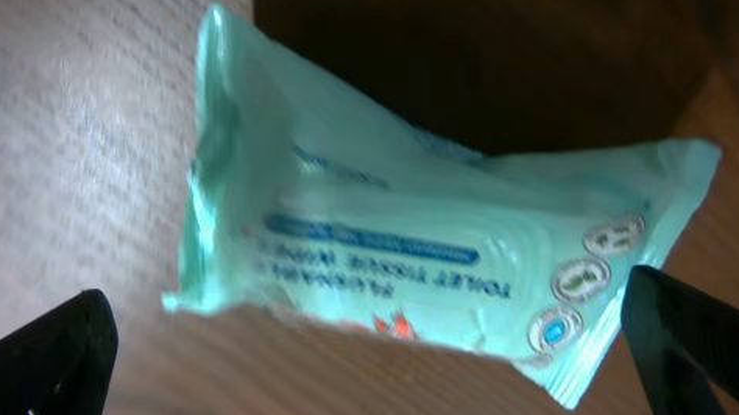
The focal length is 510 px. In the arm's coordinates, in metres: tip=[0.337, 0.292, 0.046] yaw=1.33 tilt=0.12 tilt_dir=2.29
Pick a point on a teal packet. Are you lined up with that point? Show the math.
Teal packet: at (384, 233)
Spot straight below the gripper: (349, 283)
Offset right in the picture ≈ 0.008 m
Offset up in the picture ≈ 0.011 m
Picture right, in the arm's axes = (cos(yaw), sin(yaw)) = (cos(1.33), sin(1.33)) = (0.238, 0.971)
Picture up, in the arm's axes = (-sin(yaw), cos(yaw)) = (-0.971, 0.238)
Move = offset right * picture right + offset up * picture up = 0.008 * (0.238, 0.971) + 0.011 * (-0.971, 0.238) = (-0.009, 0.010) m
Target = tip + move = (0.337, 0.292) + (-0.009, 0.010) = (0.328, 0.302) m
Distance to move = sqrt((-0.009)^2 + 0.010^2) = 0.013 m
Lined up (within 0.02 m)? 0.013 < 0.02, so yes
